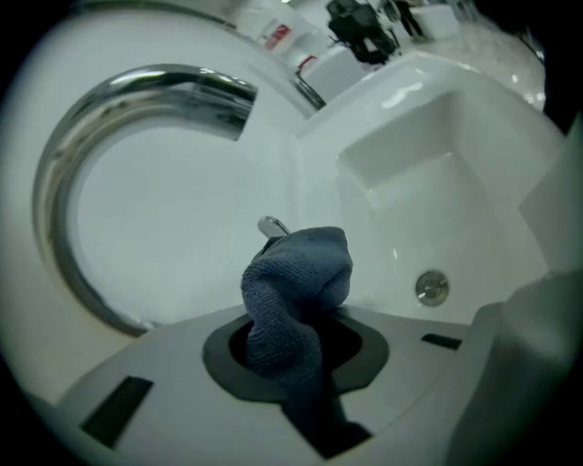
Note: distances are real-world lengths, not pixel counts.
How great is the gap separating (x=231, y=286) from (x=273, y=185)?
20.7 cm

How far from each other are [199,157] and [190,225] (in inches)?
4.54

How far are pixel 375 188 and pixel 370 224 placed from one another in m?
0.106

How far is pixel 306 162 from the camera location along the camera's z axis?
330mm

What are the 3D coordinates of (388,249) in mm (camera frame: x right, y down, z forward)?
(199, 39, 247)

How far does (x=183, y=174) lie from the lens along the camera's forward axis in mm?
154

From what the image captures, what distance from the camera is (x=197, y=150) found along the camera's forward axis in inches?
6.94

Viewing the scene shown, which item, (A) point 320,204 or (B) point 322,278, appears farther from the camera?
(A) point 320,204

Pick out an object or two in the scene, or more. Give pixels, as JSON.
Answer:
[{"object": "small chrome lever", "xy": [271, 225]}, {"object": "faucet", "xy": [183, 86]}, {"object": "drain", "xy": [431, 287]}]

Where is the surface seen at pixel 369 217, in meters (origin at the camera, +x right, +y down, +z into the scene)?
(0.162, -0.027, 0.263)

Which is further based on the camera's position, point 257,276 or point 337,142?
point 337,142

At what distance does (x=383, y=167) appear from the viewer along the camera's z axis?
10.47 inches

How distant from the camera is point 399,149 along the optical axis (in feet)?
0.749

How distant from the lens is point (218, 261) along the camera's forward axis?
161mm

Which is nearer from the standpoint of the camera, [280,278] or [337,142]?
[280,278]

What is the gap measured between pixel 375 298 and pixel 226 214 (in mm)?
266

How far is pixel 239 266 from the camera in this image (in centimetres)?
17.8

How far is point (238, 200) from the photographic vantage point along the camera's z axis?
0.210m
